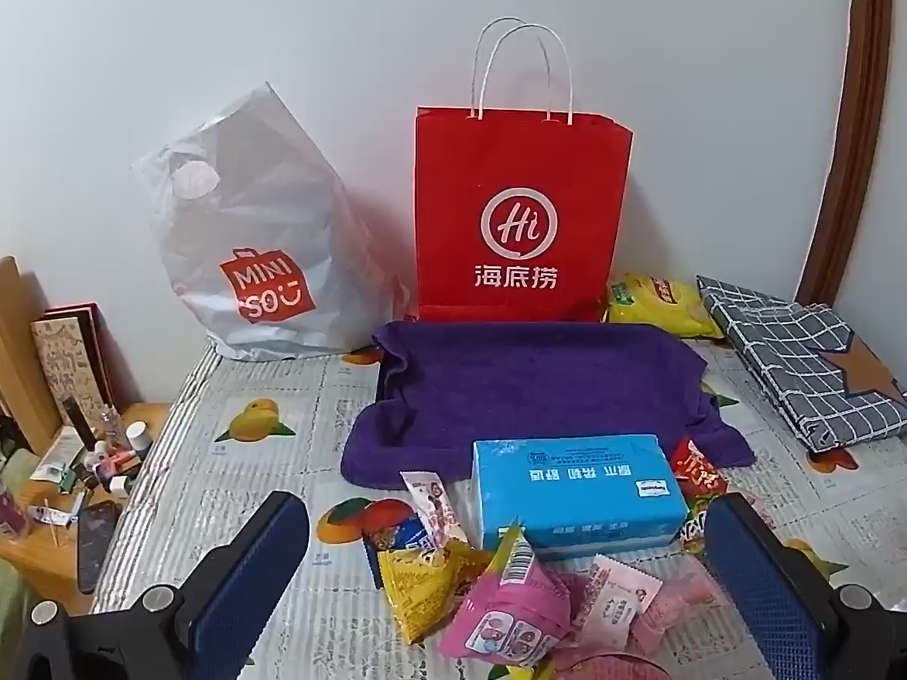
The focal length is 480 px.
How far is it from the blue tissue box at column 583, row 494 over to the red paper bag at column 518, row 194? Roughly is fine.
about 31 centimeters
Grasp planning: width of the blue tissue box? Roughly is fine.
about 9 centimeters
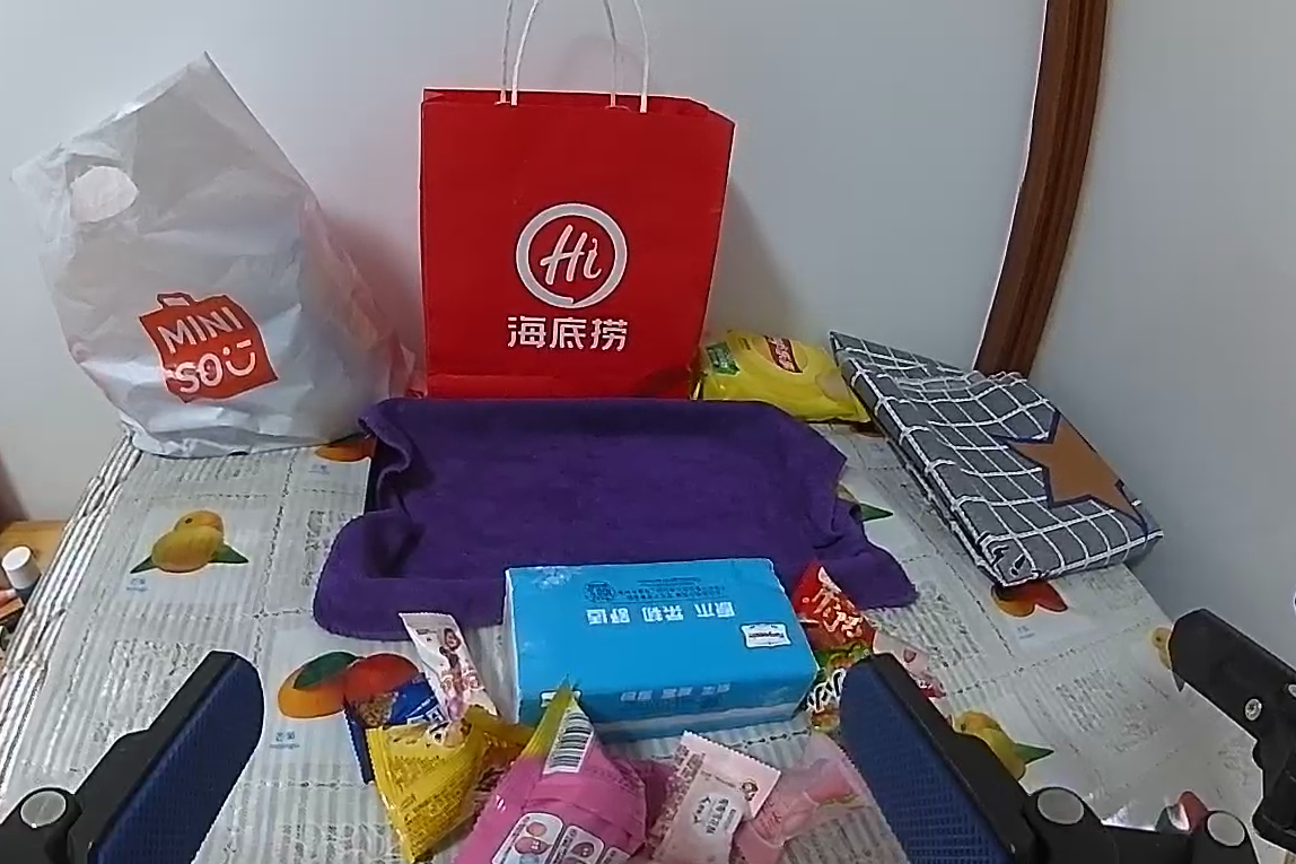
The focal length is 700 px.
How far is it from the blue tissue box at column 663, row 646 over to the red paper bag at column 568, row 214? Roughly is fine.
about 32 centimeters
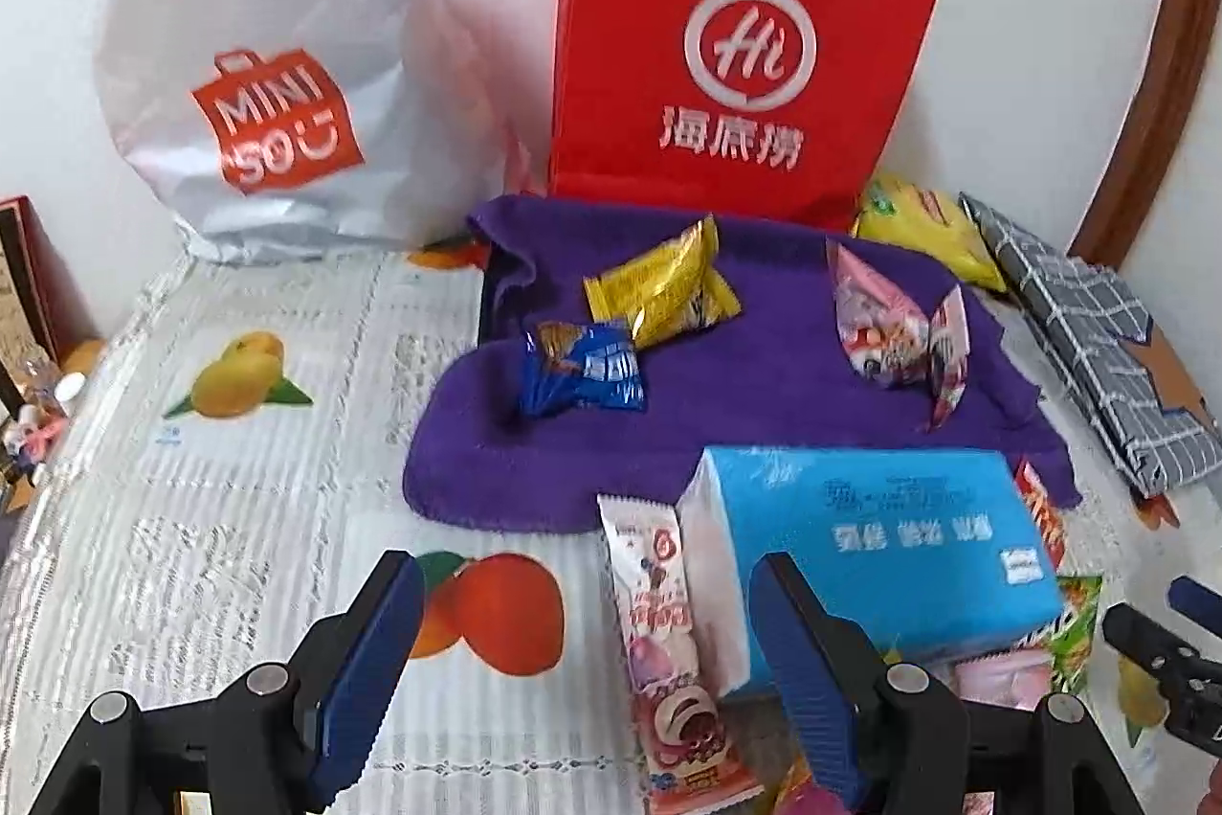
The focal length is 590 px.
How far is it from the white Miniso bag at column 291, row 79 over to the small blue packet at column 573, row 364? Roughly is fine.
about 22 centimeters
